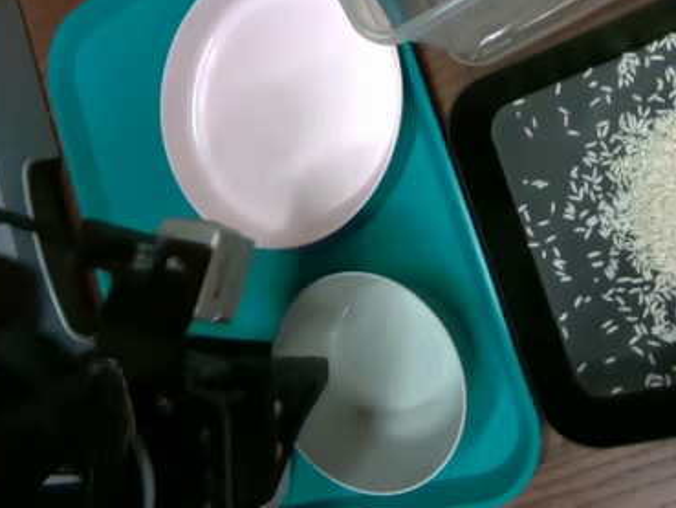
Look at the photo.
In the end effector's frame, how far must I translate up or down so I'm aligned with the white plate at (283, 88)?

The up/down move of the end effector in its own frame that lines it up with the white plate at (283, 88) is 40 mm down.

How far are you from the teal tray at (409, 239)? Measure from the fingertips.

The fingertips are 265 mm from the teal tray at (409, 239).

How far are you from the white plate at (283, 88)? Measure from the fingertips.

The fingertips are 323 mm from the white plate at (283, 88).

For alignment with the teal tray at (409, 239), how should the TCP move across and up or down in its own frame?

To center the teal tray at (409, 239) on the tool axis, the gripper moves 2 mm left and 113 mm down.

